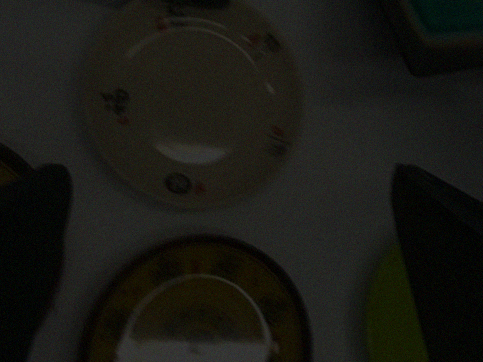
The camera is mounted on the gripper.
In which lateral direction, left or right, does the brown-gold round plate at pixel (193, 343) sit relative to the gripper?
Left.
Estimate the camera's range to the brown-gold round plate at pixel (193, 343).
13in.
